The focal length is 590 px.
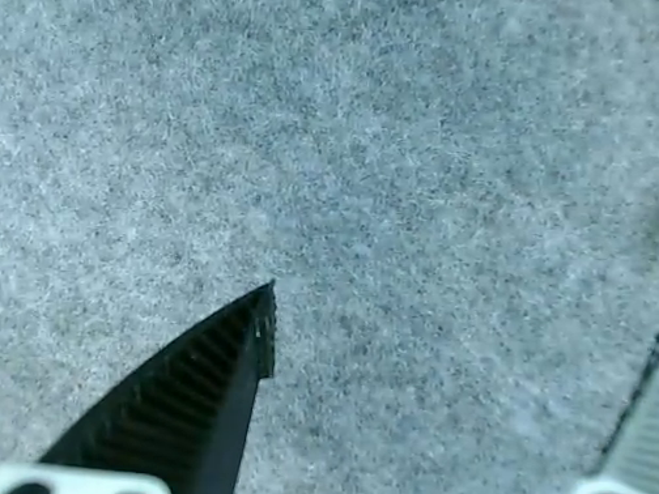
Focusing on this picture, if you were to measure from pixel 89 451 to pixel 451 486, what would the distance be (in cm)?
12.2

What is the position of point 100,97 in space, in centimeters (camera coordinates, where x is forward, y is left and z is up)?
(18.4, 7.3, 4.8)

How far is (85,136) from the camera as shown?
18.5 centimetres

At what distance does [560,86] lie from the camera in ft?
0.562

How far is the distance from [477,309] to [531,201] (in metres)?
0.034

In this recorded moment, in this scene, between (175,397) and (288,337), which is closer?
(175,397)

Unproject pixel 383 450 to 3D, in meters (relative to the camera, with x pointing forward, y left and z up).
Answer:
(0.178, -0.016, -0.059)

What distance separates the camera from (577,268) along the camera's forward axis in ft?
0.564

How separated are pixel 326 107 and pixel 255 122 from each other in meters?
0.022

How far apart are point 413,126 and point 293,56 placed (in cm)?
4.2

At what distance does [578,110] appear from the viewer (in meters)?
0.171

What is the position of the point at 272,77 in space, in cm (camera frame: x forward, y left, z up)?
(17.8, 1.7, 5.2)

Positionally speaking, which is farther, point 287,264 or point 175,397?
point 287,264

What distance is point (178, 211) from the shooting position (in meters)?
0.181

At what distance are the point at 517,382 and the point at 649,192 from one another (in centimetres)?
6.5

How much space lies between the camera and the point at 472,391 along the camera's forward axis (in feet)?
0.574

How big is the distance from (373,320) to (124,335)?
0.077m

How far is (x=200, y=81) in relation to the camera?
7.10 inches

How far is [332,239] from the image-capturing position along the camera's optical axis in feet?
0.582

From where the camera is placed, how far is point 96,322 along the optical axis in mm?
184

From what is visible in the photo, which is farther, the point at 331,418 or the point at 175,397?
the point at 331,418
